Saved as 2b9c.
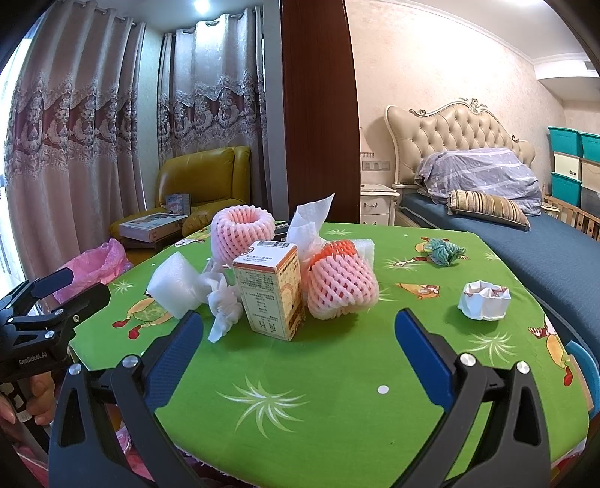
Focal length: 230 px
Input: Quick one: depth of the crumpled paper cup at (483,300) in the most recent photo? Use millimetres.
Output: Approximately 212 mm.
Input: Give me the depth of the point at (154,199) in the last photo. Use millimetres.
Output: The depth is 1743 mm.
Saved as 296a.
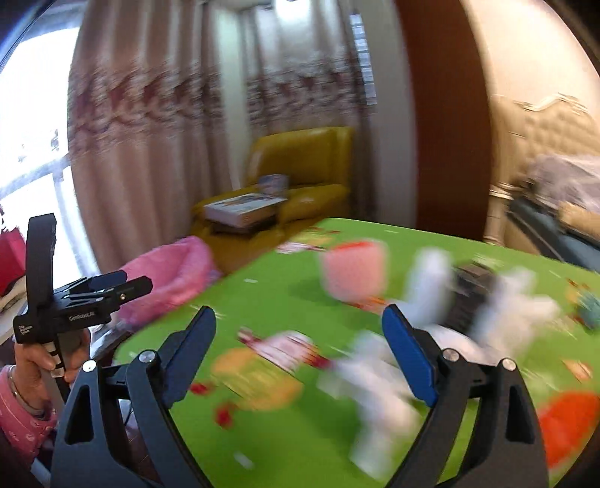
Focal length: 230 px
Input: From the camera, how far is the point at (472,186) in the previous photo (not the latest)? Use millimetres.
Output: I'd estimate 1310 mm.
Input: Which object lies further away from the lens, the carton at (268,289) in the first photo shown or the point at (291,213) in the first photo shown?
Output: The point at (291,213) in the first photo shown is the more distant one.
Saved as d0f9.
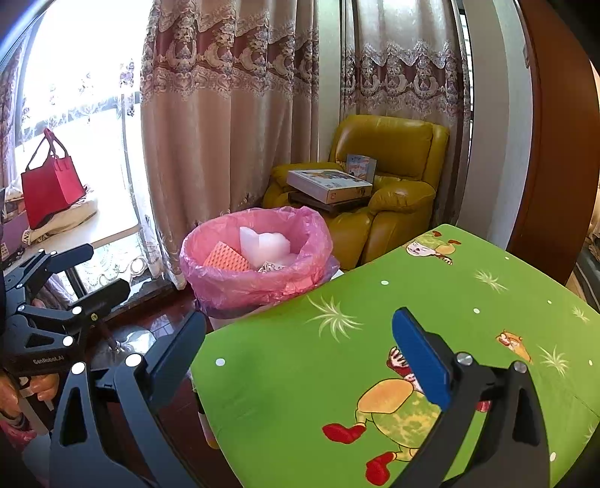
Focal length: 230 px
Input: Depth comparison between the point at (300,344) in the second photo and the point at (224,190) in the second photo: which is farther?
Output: The point at (224,190) in the second photo is farther.
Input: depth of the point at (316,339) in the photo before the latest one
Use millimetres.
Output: About 259 mm.
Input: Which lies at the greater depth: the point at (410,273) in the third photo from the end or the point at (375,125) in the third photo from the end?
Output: The point at (375,125) in the third photo from the end is more distant.
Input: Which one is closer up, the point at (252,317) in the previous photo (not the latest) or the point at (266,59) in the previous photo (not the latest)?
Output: Looks like the point at (252,317) in the previous photo (not the latest).
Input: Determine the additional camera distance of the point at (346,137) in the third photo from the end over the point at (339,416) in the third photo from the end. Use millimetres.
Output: 614 mm.
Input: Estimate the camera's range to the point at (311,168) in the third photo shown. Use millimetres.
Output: Roughly 1376 mm.
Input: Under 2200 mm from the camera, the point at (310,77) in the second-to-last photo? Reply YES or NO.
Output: YES.
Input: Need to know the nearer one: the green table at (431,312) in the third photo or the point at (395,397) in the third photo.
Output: The point at (395,397) in the third photo sits closer.
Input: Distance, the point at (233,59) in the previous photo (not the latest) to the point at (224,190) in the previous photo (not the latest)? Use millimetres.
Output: Roughly 1230 mm.
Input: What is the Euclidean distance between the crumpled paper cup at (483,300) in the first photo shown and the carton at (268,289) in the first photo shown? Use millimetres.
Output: I get 257 mm.
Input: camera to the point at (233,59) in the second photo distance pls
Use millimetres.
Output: Its depth is about 1483 mm.
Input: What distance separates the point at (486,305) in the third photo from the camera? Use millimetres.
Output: It's 249 mm away.
